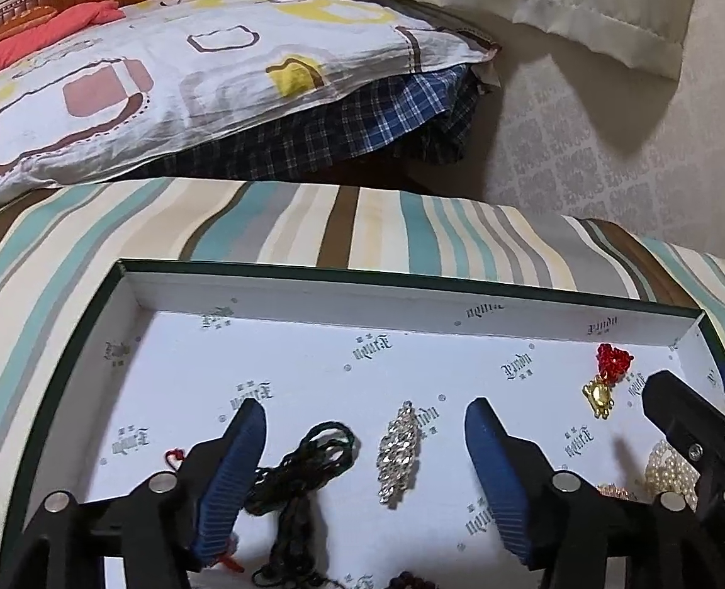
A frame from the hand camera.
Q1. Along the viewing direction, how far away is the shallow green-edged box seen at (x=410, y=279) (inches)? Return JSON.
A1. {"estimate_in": 6.6}

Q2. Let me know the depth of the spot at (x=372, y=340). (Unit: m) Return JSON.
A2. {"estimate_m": 0.183}

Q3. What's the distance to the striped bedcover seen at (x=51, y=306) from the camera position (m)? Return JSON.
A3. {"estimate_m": 0.180}

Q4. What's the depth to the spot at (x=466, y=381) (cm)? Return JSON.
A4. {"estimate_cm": 17.1}

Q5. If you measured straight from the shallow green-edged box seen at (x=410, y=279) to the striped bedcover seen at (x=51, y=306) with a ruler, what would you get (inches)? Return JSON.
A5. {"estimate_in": 8.3}

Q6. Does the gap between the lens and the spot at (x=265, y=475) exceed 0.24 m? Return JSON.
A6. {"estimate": false}

